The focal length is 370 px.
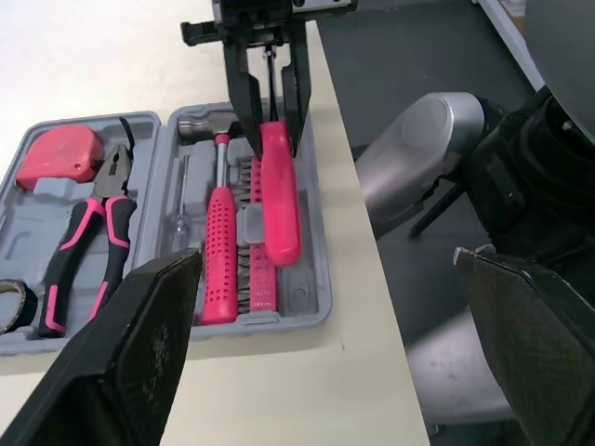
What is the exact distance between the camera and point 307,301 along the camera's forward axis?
22.3 cm

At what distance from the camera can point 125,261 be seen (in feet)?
0.798

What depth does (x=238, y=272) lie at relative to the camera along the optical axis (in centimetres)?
23.5

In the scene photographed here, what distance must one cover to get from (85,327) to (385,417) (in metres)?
0.177

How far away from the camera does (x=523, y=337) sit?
0.073m

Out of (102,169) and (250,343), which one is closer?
(250,343)

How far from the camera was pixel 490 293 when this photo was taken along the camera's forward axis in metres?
0.085

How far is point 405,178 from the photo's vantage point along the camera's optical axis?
418 mm

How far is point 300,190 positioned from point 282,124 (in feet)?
0.184

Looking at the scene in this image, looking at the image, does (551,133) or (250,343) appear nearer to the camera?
(250,343)

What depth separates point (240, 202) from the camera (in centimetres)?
26.6

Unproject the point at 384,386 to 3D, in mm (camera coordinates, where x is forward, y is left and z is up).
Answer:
(202, -47, -90)

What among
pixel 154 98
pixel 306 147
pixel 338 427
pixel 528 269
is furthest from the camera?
pixel 154 98

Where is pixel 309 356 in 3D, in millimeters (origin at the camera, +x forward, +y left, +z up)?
(212, -5, -77)

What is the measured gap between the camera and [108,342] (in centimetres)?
5.8

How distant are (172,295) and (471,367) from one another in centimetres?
31.2

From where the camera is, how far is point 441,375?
0.337 meters

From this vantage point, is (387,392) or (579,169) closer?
(387,392)

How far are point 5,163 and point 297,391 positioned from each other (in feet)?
1.028

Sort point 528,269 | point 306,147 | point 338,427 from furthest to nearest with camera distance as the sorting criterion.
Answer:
point 306,147 → point 338,427 → point 528,269

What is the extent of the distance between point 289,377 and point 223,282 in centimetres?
6.7

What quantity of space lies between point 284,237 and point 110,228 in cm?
14.4

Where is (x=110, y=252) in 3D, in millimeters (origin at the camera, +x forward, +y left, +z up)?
(245, 128, -19)
